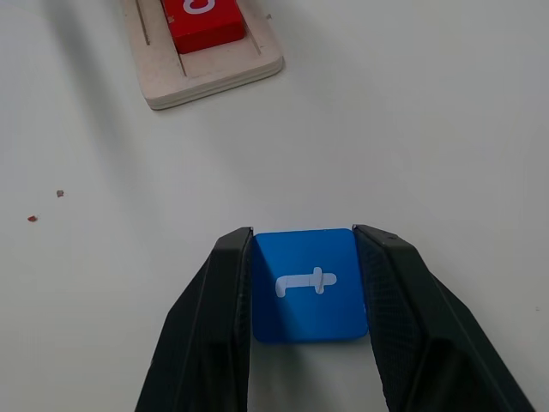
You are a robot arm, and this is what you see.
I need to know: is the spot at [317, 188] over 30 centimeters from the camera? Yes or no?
no
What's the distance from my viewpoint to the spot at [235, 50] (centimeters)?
I'd say 15.2 centimeters.
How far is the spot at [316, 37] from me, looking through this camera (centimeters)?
16.0 centimeters or so.
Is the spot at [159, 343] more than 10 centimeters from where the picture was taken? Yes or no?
no
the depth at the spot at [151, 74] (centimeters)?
14.7 centimeters from the camera.
